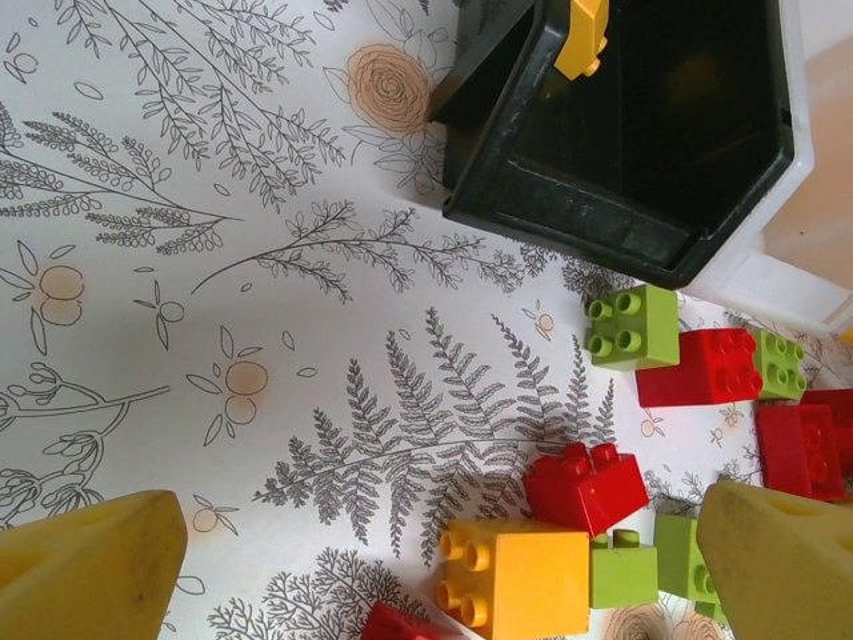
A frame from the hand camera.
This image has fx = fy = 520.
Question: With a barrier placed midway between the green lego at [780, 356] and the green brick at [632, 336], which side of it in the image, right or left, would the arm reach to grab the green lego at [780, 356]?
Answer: Right.

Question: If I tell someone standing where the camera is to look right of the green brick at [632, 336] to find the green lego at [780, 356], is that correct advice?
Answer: Yes.

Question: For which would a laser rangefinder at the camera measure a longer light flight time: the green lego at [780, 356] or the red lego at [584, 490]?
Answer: The green lego.

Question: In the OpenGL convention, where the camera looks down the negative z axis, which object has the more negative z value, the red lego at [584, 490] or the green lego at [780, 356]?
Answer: The green lego.

